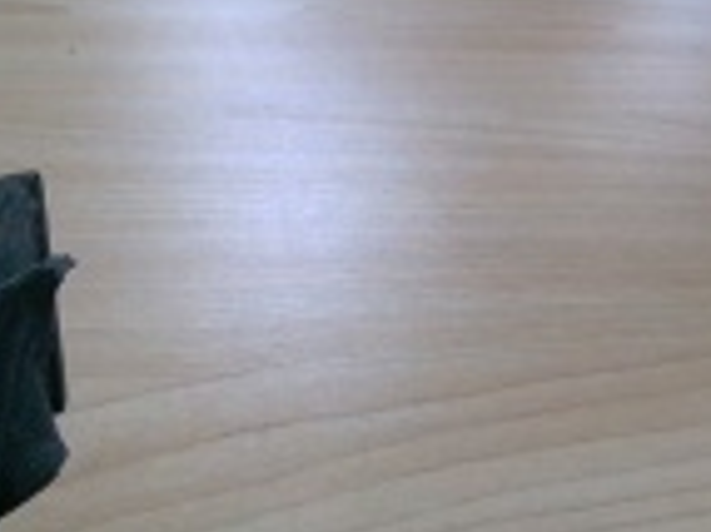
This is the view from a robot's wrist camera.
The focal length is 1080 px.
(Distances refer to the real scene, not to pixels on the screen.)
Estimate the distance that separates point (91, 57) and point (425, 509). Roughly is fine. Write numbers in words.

Sixteen centimetres.

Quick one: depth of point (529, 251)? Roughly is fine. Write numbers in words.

Twenty-four centimetres.

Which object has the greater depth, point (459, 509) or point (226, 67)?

Point (226, 67).

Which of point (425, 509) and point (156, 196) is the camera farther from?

Point (156, 196).

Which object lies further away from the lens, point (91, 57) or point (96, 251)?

Point (91, 57).

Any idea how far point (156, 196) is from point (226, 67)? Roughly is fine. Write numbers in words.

Six centimetres.

